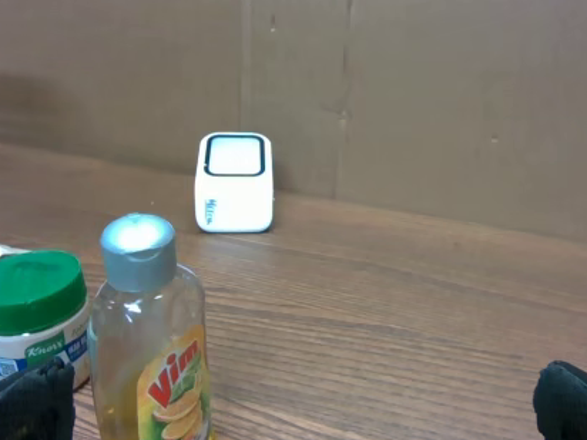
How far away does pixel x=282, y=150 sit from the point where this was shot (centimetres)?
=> 65.7 cm
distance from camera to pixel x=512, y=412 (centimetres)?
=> 32.0 cm
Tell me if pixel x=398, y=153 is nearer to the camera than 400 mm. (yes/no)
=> no
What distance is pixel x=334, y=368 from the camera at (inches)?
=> 14.1 in
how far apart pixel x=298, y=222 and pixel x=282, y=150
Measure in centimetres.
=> 12.8 cm
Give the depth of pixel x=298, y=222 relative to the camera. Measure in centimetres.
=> 58.4 cm
